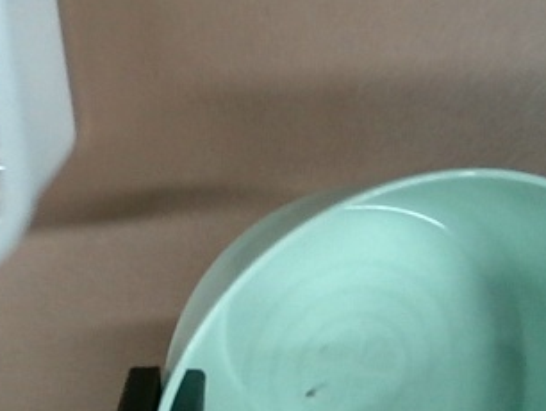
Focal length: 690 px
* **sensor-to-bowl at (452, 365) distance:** 186 millimeters
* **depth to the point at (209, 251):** 210 millimeters
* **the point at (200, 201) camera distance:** 207 millimeters
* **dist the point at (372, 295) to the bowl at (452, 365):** 29 millimeters
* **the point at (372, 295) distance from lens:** 180 millimeters
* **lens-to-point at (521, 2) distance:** 209 millimeters
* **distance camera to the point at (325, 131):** 208 millimeters
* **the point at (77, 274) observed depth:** 206 millimeters
